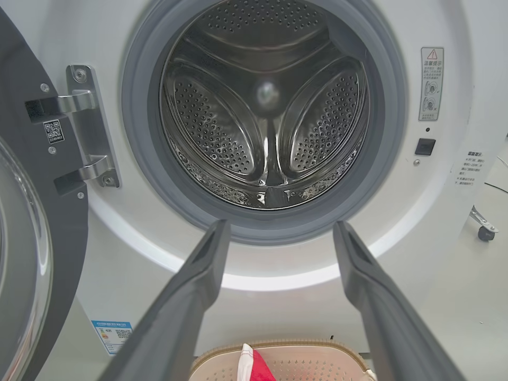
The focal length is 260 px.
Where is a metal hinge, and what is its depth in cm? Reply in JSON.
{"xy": [80, 103], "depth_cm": 24.7}
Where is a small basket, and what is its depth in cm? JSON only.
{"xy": [303, 360], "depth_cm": 41.3}
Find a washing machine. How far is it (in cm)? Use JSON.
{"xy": [157, 117], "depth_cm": 30.3}
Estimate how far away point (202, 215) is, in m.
0.347
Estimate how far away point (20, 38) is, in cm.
18.6
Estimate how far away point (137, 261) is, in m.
0.349
